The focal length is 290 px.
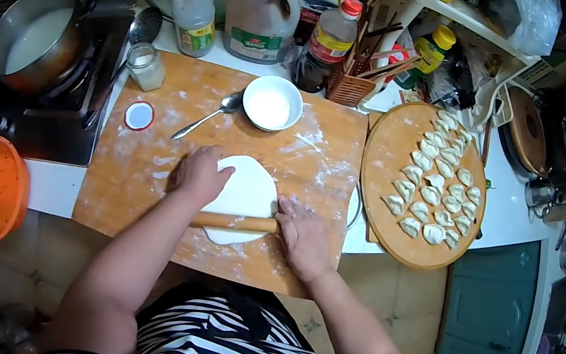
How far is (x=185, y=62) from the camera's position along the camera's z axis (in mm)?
582

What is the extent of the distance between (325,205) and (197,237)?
0.875 ft

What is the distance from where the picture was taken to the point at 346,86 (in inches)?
22.57

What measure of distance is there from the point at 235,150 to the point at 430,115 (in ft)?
1.686

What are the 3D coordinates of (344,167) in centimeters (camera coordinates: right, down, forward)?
(13.5, -2.0, 61.1)

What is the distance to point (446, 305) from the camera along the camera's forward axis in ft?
4.836

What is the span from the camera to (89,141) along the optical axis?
50.4cm

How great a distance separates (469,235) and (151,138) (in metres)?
0.811

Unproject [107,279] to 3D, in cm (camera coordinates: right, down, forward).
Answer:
(-19.4, 12.1, 26.4)

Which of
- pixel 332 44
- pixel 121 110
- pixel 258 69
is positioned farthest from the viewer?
pixel 258 69

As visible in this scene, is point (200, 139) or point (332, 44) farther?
point (200, 139)

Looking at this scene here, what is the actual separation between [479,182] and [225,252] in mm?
699

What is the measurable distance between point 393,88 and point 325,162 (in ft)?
1.002

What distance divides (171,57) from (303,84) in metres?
0.312

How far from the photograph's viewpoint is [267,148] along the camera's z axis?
58.5 cm

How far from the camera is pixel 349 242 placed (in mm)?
601

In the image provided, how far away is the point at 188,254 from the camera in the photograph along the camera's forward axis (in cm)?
49.8

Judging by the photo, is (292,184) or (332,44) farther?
(292,184)

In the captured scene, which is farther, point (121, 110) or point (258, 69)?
point (258, 69)

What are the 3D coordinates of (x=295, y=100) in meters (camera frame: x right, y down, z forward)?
(0.028, -0.155, 0.567)

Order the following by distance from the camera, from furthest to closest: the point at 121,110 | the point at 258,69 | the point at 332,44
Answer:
the point at 258,69
the point at 121,110
the point at 332,44

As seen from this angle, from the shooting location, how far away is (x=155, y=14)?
0.555m

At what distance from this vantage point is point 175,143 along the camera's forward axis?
1.787 feet
